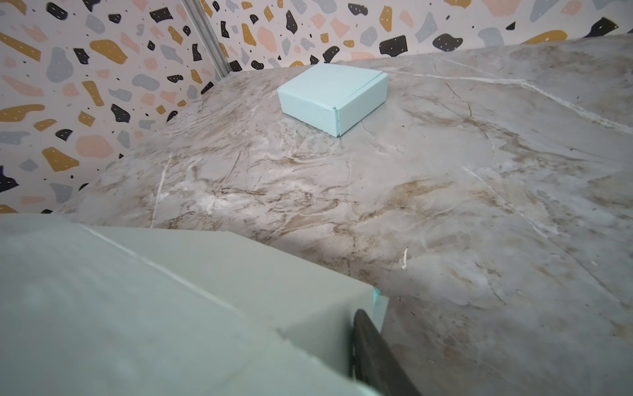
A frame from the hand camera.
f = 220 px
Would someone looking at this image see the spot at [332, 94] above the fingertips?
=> Yes.
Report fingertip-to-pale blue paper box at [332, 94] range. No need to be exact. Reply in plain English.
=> My estimate: 12 in.
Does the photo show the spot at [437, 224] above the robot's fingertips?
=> Yes.
